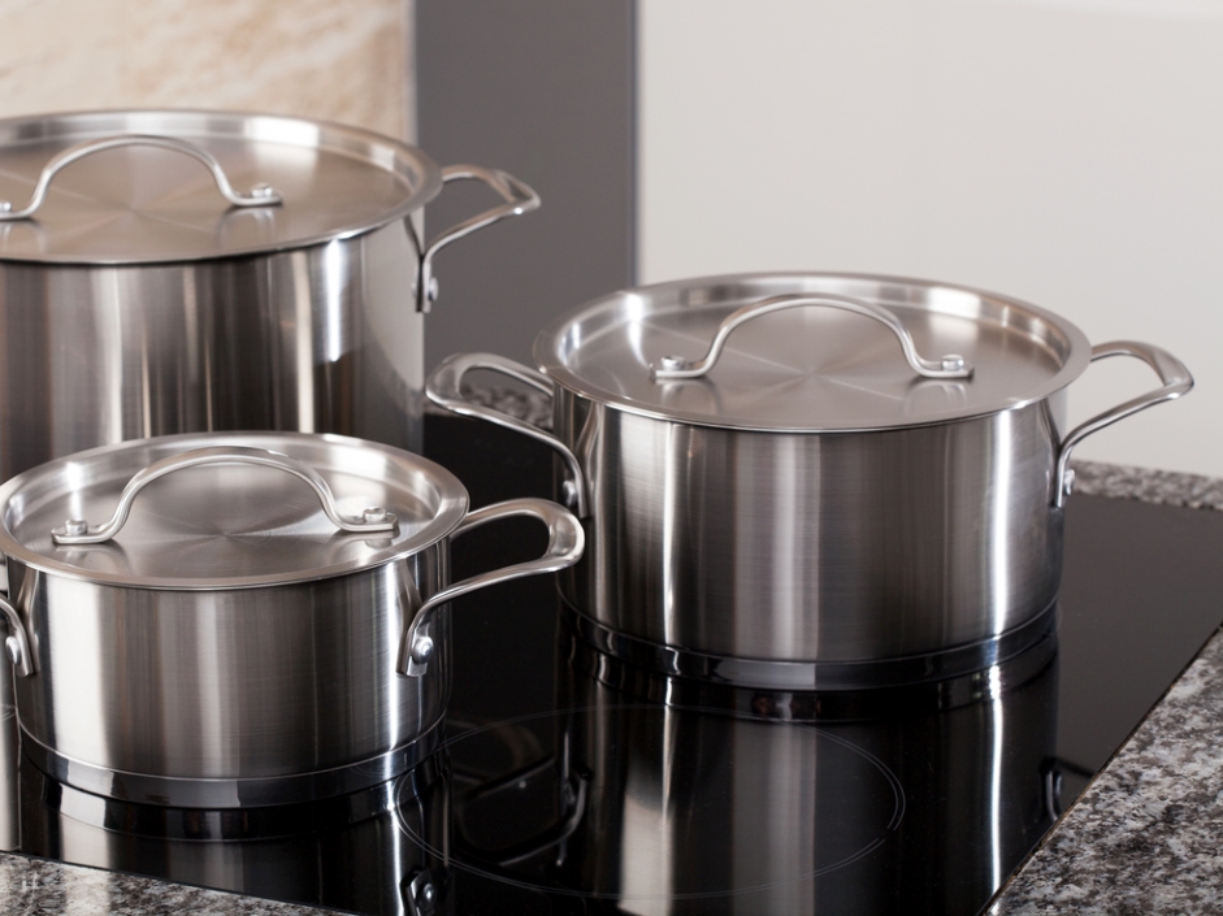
For the log: distance between the pot rim at 98,126 and the pot lid at 130,186?
A. 36.5 cm
B. 71.1 cm
C. 18.7 cm
D. 9.6 cm
D
Compute the depth of the pot rim at 98,126 in camera coordinates.
A. 69.5 cm
B. 128.5 cm
B
What depth would a depth sensor at the camera report for the lid handle at 225,456?
A. 97.5 cm
B. 177.4 cm
C. 323.0 cm
D. 53.5 cm
A
What is the Euclidean distance between the lid handle at 225,456 and the large stainless steel pot at 125,291?
A. 20.3 cm
B. 33.0 cm
C. 12.5 cm
C
Which lies at the greater depth: the surface at 239,669 or the pot lid at 130,186?
A. the surface at 239,669
B. the pot lid at 130,186
B
Checking: how far is the surface at 1200,724 from the surface at 183,603?
A. 58.2 cm
B. 35.9 cm
C. 152.8 cm
D. 94.3 cm
B
